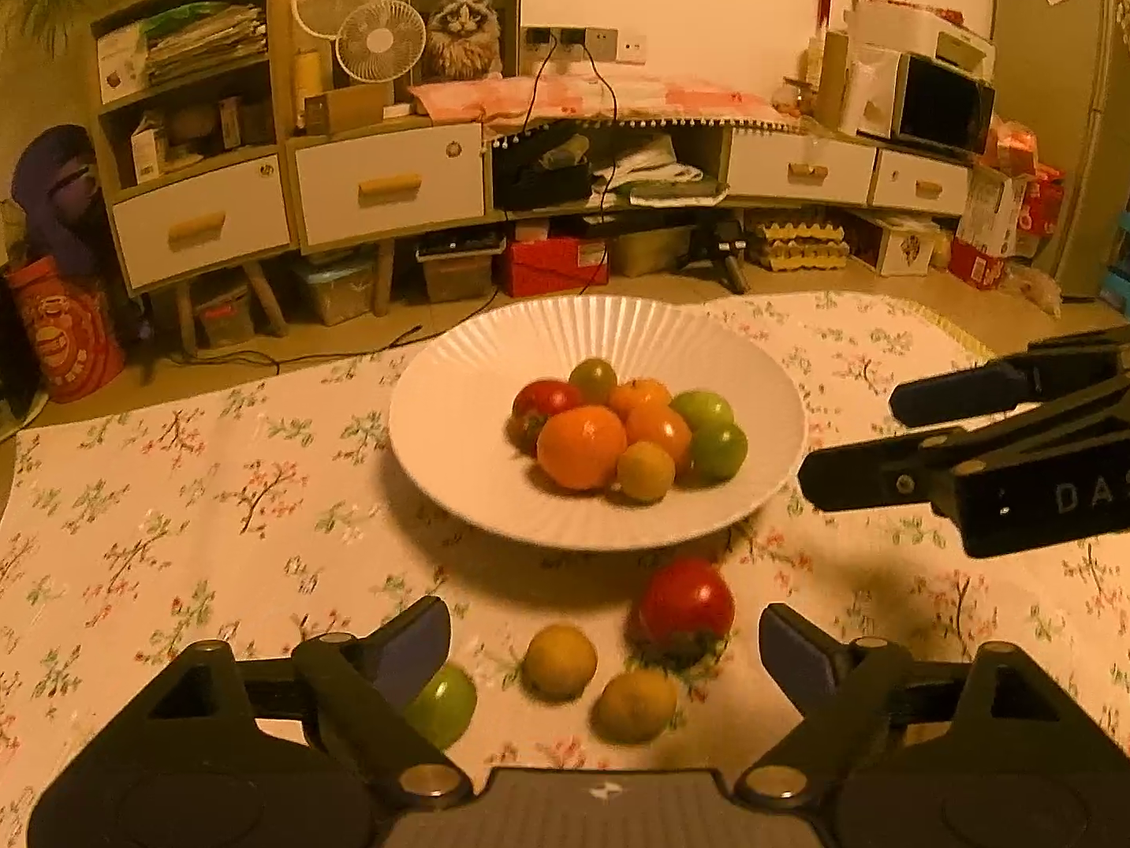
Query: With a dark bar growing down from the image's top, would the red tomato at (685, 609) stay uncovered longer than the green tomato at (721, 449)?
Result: yes
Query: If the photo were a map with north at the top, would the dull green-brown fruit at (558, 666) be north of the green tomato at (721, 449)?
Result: no
